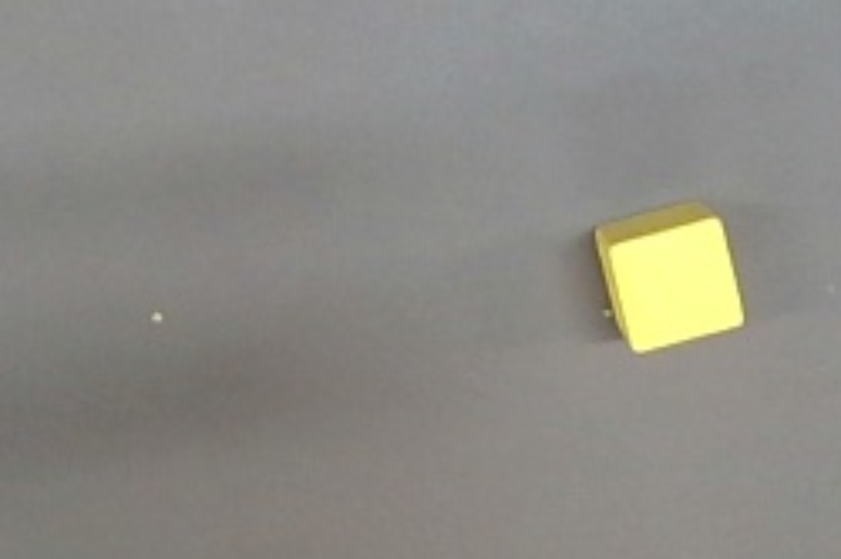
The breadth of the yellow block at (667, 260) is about 5.2 centimetres.
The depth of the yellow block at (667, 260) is 55.3 centimetres.
